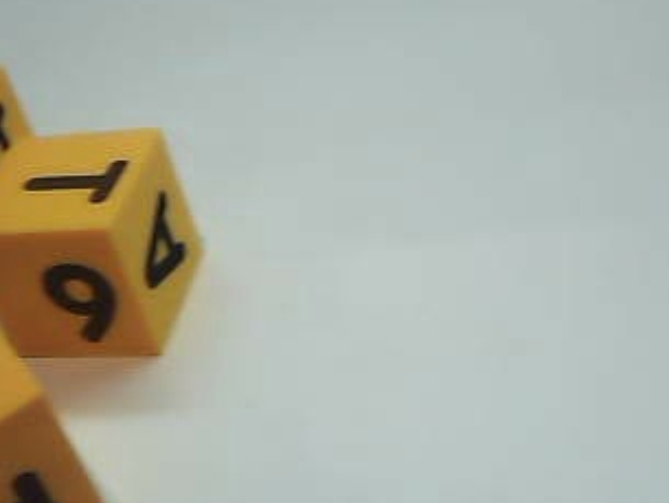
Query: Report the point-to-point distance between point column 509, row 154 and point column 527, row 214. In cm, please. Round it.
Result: 4 cm
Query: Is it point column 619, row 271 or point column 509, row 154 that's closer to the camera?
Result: Point column 619, row 271
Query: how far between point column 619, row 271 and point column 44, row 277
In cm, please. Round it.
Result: 17 cm
